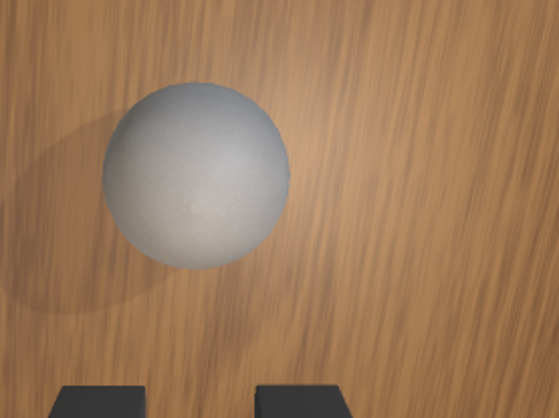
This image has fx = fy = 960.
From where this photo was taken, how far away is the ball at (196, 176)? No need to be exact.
Looks like 26 cm.
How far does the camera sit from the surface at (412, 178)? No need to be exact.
The surface at (412, 178) sits about 33 cm away.
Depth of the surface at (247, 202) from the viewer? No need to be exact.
I'd estimate 27 cm.
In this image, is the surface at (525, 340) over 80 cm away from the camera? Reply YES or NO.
NO
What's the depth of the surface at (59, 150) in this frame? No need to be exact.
Roughly 31 cm.
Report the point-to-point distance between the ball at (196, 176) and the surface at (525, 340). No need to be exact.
roughly 15 cm
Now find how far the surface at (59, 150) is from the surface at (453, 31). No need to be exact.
I get 13 cm.
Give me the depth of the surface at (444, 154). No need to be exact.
Depth: 33 cm.
